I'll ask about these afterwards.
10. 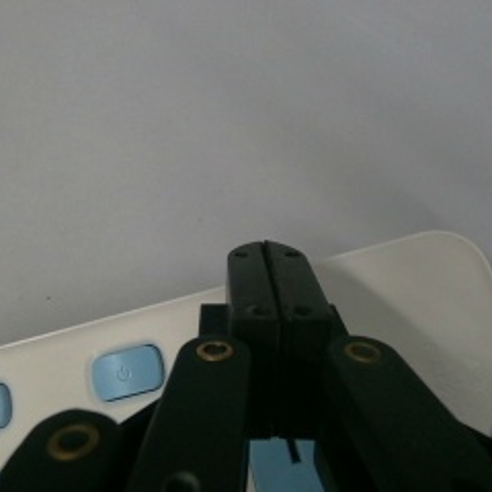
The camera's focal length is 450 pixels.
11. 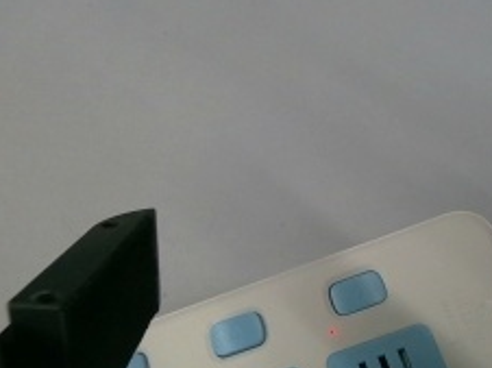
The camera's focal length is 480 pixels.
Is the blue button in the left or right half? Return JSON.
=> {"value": "right"}
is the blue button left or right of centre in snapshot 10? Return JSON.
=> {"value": "left"}
